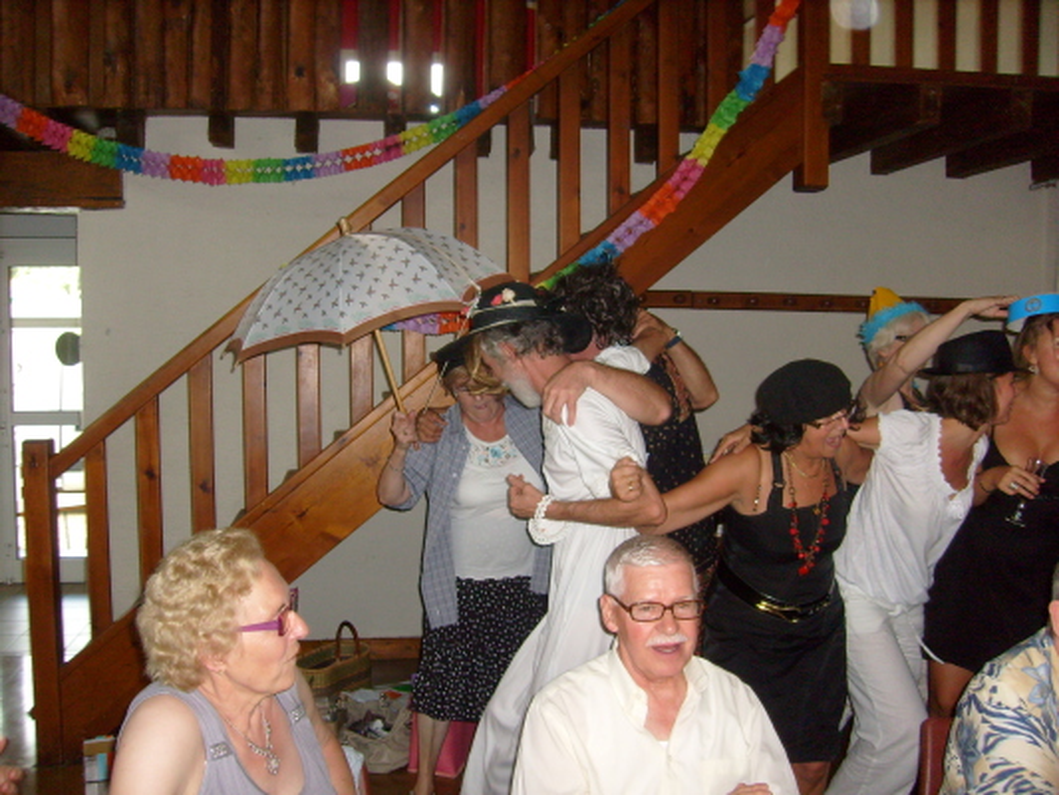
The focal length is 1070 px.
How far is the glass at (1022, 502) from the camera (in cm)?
295.0
